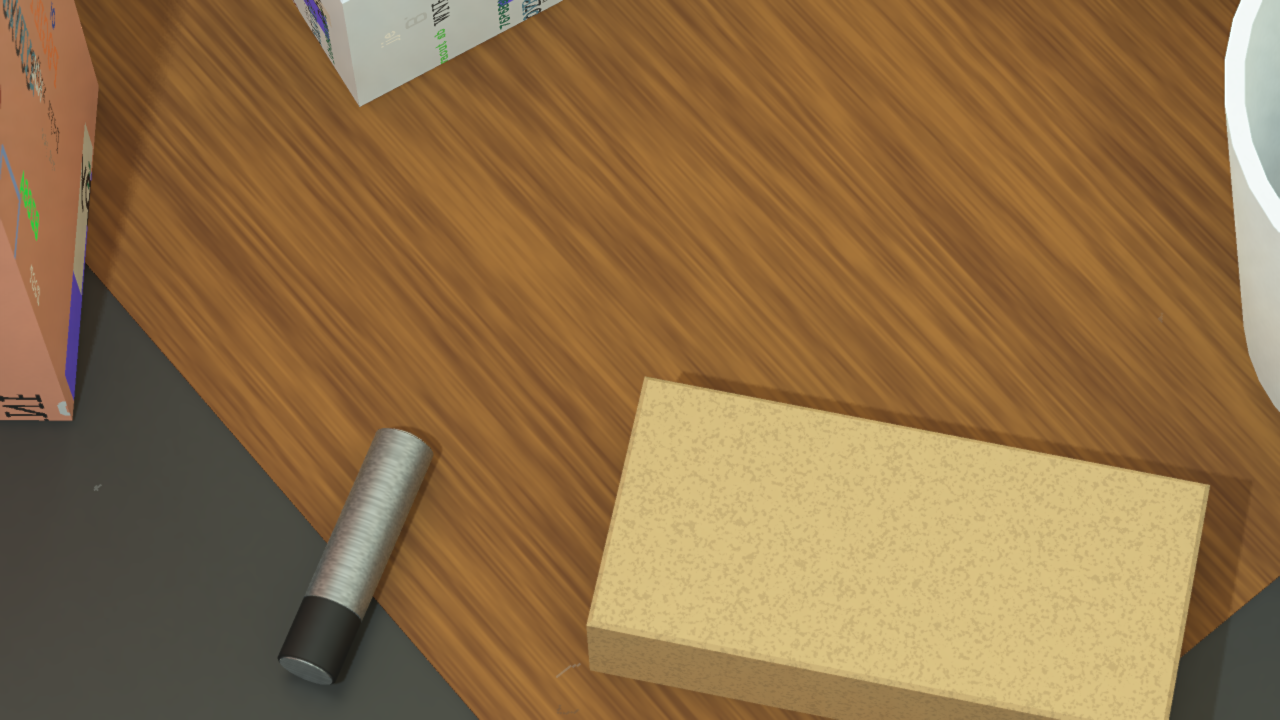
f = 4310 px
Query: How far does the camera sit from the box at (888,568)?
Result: 70.2 cm
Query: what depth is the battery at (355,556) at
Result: 71.9 cm
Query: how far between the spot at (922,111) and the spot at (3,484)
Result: 17.3 cm
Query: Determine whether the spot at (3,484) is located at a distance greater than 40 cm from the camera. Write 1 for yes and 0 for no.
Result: 1
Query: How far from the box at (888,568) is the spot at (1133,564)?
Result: 4.0 cm
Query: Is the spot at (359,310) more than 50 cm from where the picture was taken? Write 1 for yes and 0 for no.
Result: 1
